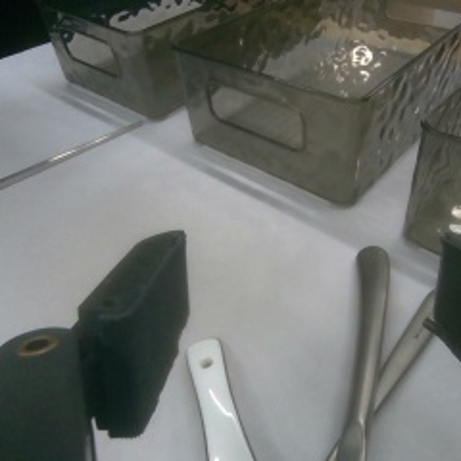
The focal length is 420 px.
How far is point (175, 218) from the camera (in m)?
0.278
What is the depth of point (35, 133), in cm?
36.5
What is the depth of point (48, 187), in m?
0.308
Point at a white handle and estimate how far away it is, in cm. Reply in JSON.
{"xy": [208, 362], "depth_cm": 20.1}
